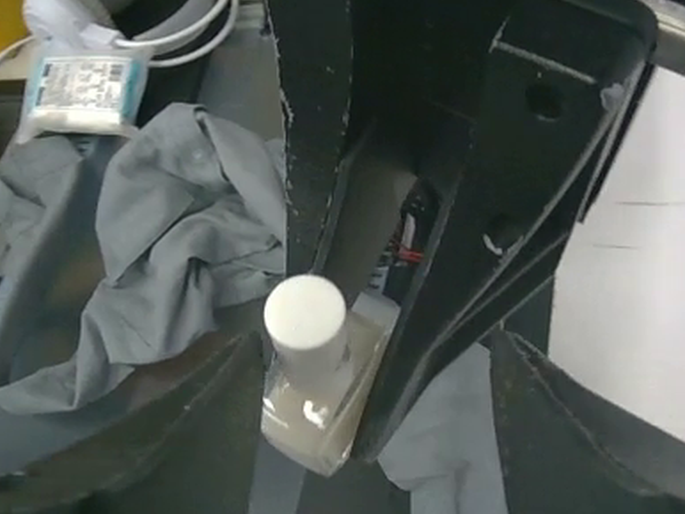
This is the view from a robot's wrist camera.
Seen from the camera, of the spot at pixel (220, 341) and the spot at pixel (449, 486) the further one is the spot at pixel (220, 341).
Seen from the camera, of the spot at pixel (47, 504) and the spot at pixel (245, 82) the further one is the spot at pixel (245, 82).
Seen from the camera, of the spot at pixel (606, 403) and the spot at pixel (233, 334) the further one is the spot at pixel (233, 334).
The 3D distance between the spot at pixel (220, 341) and the spot at pixel (563, 474) comes to 0.518 m.
The spot at pixel (563, 474) sits 0.089 m from the camera.
From the spot at pixel (606, 403) to the spot at pixel (245, 82) it is 0.697 m.
